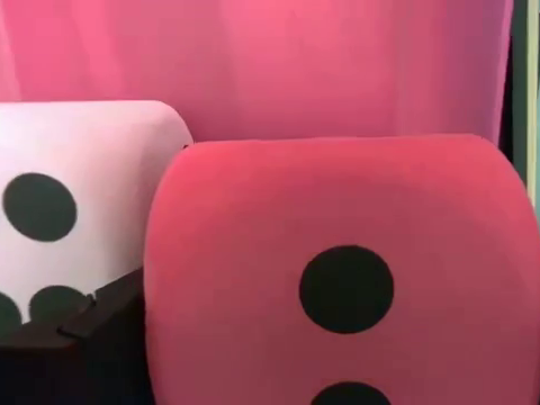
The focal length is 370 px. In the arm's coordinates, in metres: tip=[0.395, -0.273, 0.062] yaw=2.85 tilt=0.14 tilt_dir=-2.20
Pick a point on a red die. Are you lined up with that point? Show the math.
Red die: pixel (349, 270)
Spot straight below the gripper: (336, 263)
Error right in the picture: about -0.003 m
Error up in the picture: about 0.015 m
Picture right, in the arm's axes = (cos(yaw), sin(yaw)) = (cos(2.85), sin(2.85)) = (-0.958, 0.287)
Picture up, in the arm's axes = (-sin(yaw), cos(yaw)) = (-0.287, -0.958)
Move = error right * picture right + error up * picture up = -0.003 * (-0.958, 0.287) + 0.015 * (-0.287, -0.958) = (-0.001, -0.015) m
New position = tip + move = (0.395, -0.273) + (-0.001, -0.015) = (0.394, -0.288) m
Length of the move = sqrt((-0.001)^2 + (-0.015)^2) = 0.015 m
Lined up (within 0.02 m)? 0.015 < 0.02, so yes
